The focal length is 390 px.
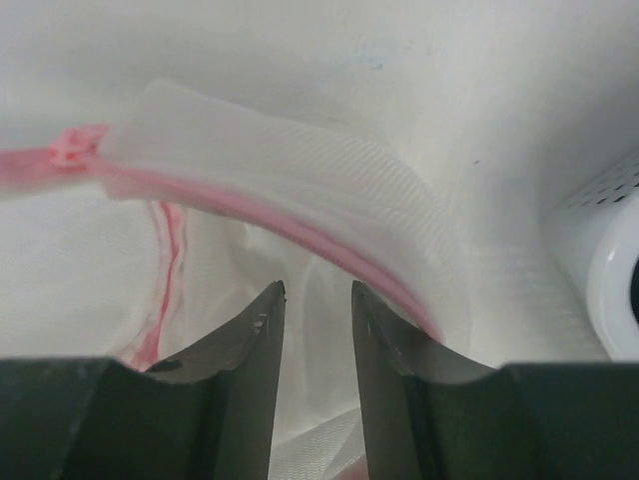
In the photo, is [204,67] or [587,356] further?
[587,356]

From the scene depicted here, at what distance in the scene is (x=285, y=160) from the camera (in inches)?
8.56

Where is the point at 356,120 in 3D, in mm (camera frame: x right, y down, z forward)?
(20, -70, 218)

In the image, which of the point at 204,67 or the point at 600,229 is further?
the point at 204,67

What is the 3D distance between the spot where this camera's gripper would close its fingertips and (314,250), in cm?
7.3

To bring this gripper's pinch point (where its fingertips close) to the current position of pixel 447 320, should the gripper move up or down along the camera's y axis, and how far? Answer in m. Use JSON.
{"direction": "down", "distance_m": 0.029}

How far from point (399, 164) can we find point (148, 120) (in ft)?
0.463

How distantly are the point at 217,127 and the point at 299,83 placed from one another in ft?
0.166

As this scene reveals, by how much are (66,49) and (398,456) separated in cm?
24.3

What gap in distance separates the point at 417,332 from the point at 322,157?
0.144m

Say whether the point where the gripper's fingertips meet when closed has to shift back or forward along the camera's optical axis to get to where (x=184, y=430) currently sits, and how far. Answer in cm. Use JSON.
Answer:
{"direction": "back", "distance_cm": 10.2}

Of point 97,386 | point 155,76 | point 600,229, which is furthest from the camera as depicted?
point 155,76

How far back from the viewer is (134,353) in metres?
0.230

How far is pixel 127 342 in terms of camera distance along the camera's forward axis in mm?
228

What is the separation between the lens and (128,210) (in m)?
0.218

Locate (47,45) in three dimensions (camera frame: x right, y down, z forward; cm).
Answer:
(-14.2, -10.4, 20.1)

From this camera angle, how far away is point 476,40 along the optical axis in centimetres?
21.2

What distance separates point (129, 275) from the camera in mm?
221

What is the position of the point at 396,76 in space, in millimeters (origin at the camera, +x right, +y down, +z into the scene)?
(42, -93, 214)

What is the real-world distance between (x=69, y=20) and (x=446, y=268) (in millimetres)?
247

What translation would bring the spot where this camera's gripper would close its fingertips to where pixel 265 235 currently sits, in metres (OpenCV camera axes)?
(-0.030, -0.023, 0.071)

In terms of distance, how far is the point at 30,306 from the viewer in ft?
0.737

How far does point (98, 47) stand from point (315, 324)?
0.633ft

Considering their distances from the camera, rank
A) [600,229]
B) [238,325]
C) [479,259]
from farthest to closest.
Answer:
[479,259], [600,229], [238,325]

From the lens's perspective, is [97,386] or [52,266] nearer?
[97,386]

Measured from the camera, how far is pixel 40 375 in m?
0.033

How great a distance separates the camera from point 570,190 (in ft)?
0.763
